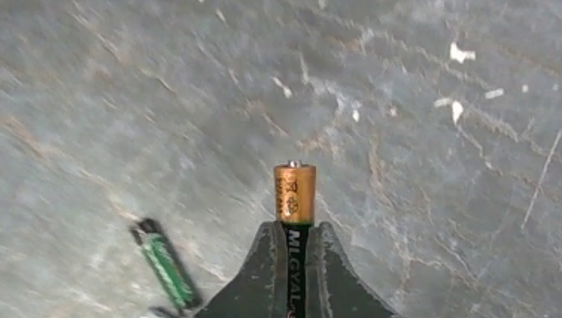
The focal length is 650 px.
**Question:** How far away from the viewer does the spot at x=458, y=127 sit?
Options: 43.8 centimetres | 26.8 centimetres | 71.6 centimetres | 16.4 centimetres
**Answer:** 26.8 centimetres

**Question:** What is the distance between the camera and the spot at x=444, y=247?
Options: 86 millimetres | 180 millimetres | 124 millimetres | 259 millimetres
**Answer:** 259 millimetres

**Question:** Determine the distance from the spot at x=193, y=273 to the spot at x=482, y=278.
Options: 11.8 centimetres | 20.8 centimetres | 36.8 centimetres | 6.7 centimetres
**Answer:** 11.8 centimetres

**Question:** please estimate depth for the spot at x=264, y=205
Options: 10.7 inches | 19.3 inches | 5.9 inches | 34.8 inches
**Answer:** 10.7 inches

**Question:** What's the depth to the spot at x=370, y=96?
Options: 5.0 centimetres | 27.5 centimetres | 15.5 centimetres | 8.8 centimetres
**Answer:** 27.5 centimetres

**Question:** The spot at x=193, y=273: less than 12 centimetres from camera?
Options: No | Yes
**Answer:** No

